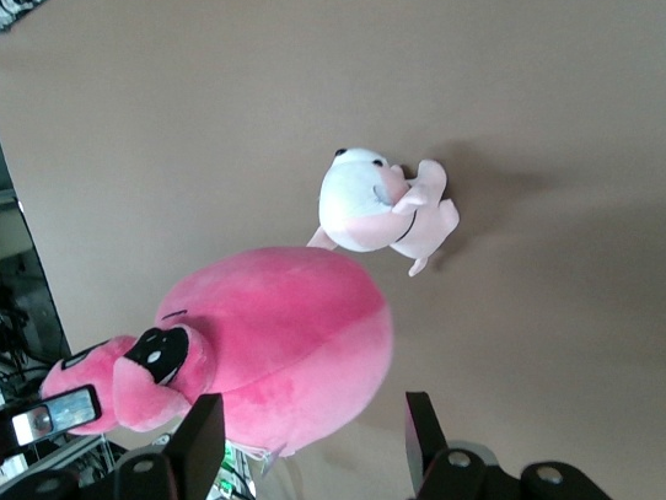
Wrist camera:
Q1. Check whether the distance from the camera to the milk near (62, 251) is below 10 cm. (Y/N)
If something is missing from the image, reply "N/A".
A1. N/A

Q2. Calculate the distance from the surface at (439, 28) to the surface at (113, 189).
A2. 83.2 cm

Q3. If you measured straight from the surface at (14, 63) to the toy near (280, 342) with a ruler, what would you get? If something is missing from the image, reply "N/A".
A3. 135.1 cm

